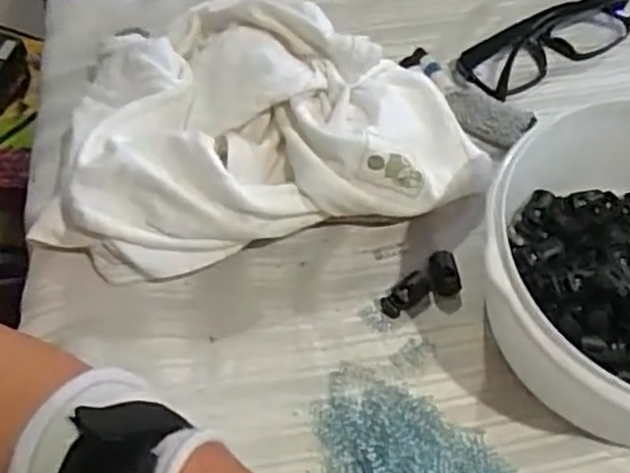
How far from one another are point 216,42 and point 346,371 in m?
0.204

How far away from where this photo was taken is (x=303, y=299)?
380 millimetres

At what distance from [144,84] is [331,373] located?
17.7cm

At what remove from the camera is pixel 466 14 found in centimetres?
48.4

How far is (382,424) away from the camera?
1.112ft

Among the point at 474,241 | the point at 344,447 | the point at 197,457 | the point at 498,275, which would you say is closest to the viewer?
the point at 197,457

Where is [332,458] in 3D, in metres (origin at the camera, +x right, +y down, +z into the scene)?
(0.008, 0.099, 0.333)

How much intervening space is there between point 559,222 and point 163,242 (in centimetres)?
20.4

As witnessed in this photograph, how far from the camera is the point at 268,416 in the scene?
34.6 cm

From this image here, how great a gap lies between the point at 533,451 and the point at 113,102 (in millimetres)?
271

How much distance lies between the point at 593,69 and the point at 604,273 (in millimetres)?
181

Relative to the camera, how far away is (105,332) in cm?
36.4

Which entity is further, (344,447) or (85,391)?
(344,447)

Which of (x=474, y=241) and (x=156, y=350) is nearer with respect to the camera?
(x=156, y=350)

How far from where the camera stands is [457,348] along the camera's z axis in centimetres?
36.4

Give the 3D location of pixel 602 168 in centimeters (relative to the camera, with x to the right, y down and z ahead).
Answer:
(15.4, -3.6, 38.3)

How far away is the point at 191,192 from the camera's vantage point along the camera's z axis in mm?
355

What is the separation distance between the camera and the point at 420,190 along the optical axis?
0.376m

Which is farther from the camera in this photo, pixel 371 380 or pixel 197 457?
pixel 371 380

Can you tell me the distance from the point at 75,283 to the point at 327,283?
0.414 ft

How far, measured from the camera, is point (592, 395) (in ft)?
1.124

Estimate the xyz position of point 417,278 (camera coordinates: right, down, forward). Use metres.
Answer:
(0.053, 0.022, 0.376)

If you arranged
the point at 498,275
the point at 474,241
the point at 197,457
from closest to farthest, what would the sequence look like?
the point at 197,457 → the point at 498,275 → the point at 474,241
